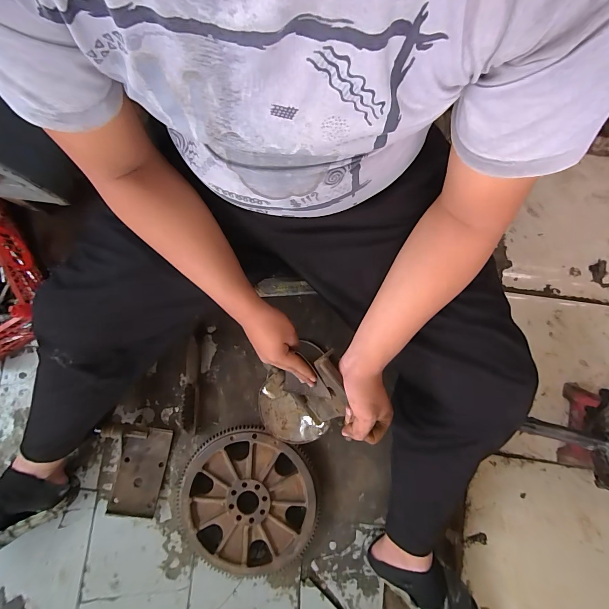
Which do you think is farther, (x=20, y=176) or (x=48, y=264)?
(x=48, y=264)

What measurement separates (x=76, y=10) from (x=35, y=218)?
2.558ft

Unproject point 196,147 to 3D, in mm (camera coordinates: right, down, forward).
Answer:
(-123, -178, 366)

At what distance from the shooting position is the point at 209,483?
72.3cm

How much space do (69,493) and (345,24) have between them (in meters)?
0.934

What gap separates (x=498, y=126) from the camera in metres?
0.258

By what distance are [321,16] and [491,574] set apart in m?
0.991

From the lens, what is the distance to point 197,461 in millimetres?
718

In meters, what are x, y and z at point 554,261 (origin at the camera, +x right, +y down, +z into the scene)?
(0.635, -0.109, 0.816)

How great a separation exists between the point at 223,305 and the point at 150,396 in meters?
0.445

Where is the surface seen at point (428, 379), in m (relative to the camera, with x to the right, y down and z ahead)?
(0.202, 0.122, 0.523)

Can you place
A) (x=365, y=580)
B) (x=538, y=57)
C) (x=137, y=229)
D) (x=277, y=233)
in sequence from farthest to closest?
(x=365, y=580), (x=277, y=233), (x=137, y=229), (x=538, y=57)

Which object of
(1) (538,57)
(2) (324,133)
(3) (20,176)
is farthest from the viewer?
(3) (20,176)

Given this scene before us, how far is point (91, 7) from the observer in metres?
0.207

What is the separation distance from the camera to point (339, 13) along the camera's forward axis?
188mm

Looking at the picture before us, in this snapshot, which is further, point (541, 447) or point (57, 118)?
point (541, 447)

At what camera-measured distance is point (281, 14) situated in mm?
189

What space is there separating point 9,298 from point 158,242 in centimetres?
62.6

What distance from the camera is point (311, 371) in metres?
0.527

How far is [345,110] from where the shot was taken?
25.4 cm

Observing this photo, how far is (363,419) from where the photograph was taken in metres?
0.429

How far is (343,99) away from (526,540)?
940mm

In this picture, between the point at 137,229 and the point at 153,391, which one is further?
the point at 153,391
